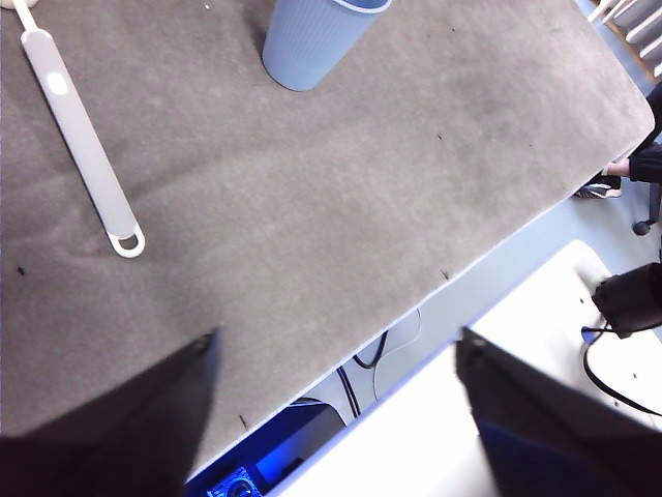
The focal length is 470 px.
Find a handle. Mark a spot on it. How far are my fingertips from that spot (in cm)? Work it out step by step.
Where the fingertips would meet: pixel (338, 344), depth ≈ 13.3 cm
Handle: pixel (74, 123), depth ≈ 30.3 cm
Forward = object depth − fingertip depth = 30.3 − 13.3 = 17.0 cm
Right of the fingertips ≈ -16.9 cm
Down from the fingertips ≈ -10.8 cm
Total distance = √(forward² + right² + down²) = √(17.0² + (-16.9)² + (-10.8)²) = 26.3 cm
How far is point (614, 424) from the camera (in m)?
0.082
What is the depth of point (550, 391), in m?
0.094
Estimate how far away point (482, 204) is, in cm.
48.9
